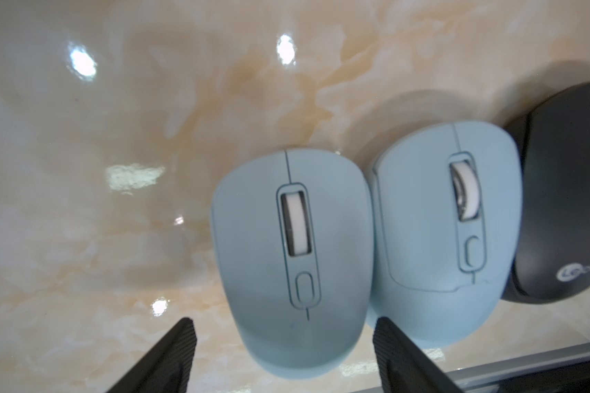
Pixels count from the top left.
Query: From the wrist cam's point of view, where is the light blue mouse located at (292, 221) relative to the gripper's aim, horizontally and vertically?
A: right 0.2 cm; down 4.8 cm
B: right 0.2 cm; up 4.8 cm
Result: B: right 0.2 cm; up 4.8 cm
